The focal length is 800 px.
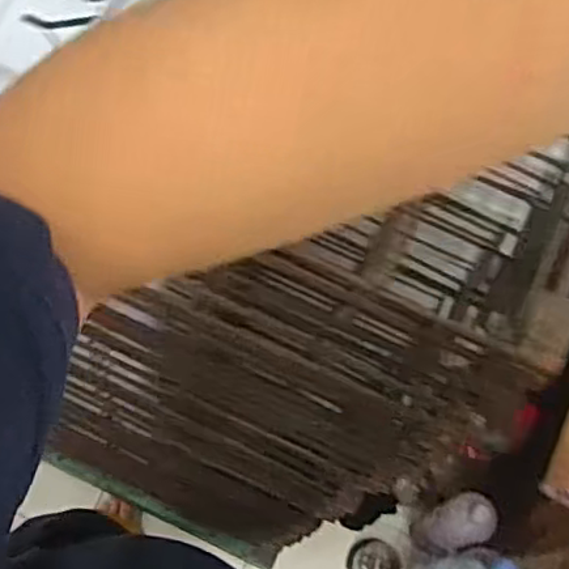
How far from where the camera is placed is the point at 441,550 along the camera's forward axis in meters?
1.450

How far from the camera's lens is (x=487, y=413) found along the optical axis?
1.378 m

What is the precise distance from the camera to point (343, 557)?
1417mm

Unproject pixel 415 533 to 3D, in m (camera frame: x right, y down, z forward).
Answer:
(0.237, 0.460, 1.462)

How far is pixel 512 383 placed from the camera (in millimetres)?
1345

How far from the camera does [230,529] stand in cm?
125.1

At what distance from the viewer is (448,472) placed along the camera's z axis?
4.665 ft

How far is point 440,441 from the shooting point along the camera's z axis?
1420mm

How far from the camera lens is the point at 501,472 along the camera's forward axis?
1375 millimetres

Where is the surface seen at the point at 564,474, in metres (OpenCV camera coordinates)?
(0.262, 0.188, 0.797)

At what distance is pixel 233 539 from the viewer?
130.1 centimetres
